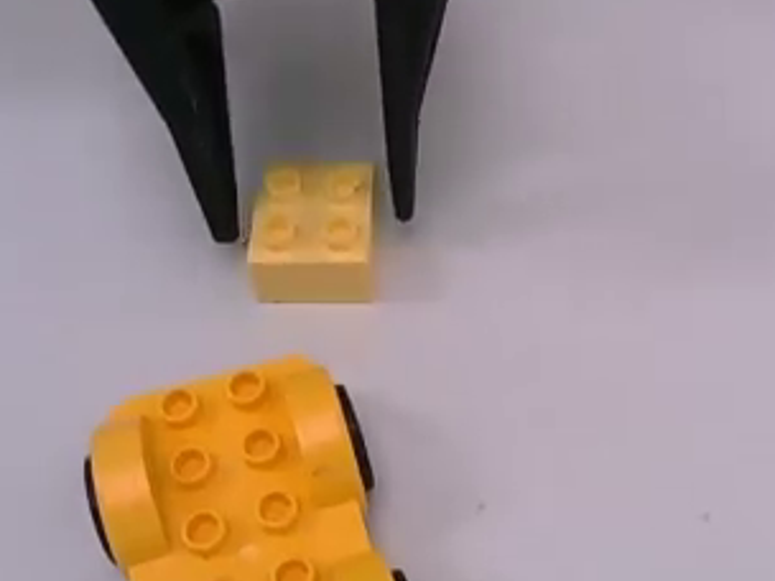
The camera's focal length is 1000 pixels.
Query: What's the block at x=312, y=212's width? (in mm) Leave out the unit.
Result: 32
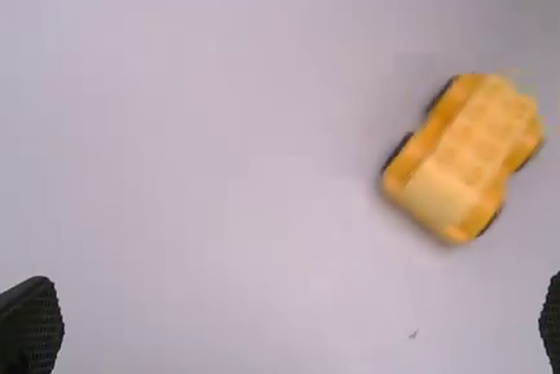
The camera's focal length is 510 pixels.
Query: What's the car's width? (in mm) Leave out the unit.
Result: 52
